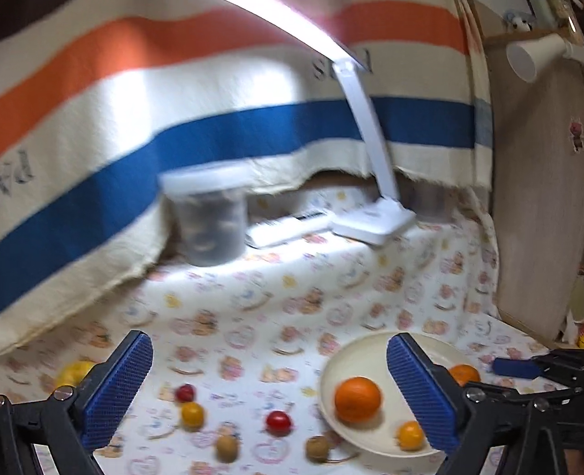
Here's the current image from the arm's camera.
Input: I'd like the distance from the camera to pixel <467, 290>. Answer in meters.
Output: 0.411 meters
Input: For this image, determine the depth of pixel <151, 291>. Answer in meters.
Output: 0.269 meters
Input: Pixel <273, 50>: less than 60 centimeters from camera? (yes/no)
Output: Yes
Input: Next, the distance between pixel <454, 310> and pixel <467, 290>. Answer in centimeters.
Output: 4.9 centimeters
